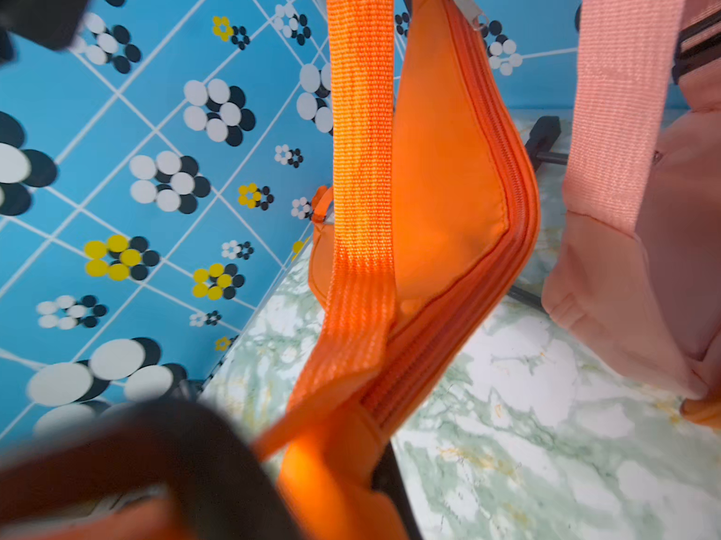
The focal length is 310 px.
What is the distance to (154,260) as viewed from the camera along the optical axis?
1.773ft

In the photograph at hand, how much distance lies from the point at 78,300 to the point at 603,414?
2.331 feet

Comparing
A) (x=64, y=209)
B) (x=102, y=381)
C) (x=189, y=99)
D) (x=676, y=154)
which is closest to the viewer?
(x=676, y=154)

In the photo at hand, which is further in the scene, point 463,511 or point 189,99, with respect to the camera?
point 189,99

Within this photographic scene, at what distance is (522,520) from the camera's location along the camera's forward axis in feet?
0.93

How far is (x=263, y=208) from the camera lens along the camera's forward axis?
643mm

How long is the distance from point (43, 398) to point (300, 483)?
2.284ft

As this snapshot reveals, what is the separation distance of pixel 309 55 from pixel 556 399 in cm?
65.4

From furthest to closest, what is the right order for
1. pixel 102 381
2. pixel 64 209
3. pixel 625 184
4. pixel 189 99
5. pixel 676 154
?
1. pixel 102 381
2. pixel 189 99
3. pixel 64 209
4. pixel 676 154
5. pixel 625 184

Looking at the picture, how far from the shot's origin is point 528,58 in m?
0.47

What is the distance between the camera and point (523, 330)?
0.36 meters

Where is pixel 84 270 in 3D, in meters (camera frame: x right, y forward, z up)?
(-0.445, 0.480, -0.001)

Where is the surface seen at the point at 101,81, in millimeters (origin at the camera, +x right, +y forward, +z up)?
(-370, 424, 251)

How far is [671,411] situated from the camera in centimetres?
27.4

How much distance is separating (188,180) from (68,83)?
18.4cm

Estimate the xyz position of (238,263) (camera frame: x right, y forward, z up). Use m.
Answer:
(-0.257, 0.643, 0.014)

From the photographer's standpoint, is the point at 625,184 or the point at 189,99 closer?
the point at 625,184

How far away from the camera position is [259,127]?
1.922 feet

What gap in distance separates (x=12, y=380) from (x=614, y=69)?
77.3cm

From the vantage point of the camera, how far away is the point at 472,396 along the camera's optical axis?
35.1 cm

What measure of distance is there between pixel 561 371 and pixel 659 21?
0.28 metres

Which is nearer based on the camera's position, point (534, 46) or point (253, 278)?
point (534, 46)

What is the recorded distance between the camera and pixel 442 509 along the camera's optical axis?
0.32 m
